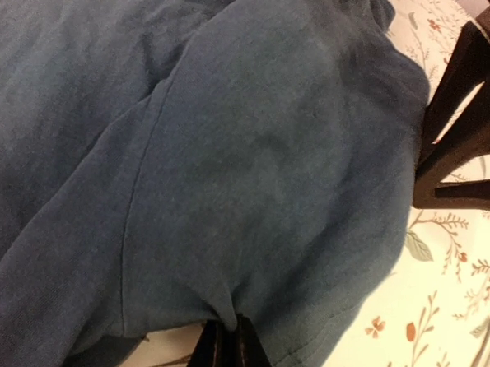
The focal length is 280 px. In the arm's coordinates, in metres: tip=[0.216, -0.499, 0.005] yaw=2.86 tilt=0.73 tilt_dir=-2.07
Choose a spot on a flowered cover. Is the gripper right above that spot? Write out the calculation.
Flowered cover: at (415, 335)
Going straight down, the gripper lands at: (228, 327)
Error right in the image: about 0.097 m
Error up in the image: about -0.020 m
Image right, in the arm's axes = (cos(yaw), sin(yaw)) = (cos(2.86), sin(2.86)) = (-0.961, 0.278)
Image up, in the arm's axes = (-sin(yaw), cos(yaw)) = (-0.278, -0.961)
Move = error right * image right + error up * image up = 0.097 * (-0.961, 0.278) + (-0.020) * (-0.278, -0.961) = (-0.088, 0.046) m
Target = tip + move = (0.216, -0.499) + (-0.088, 0.046) = (0.128, -0.453) m
Length of the move = sqrt((-0.088)^2 + 0.046^2) = 0.099 m
Lined up (within 0.02 m)? 0.099 >= 0.02, so no
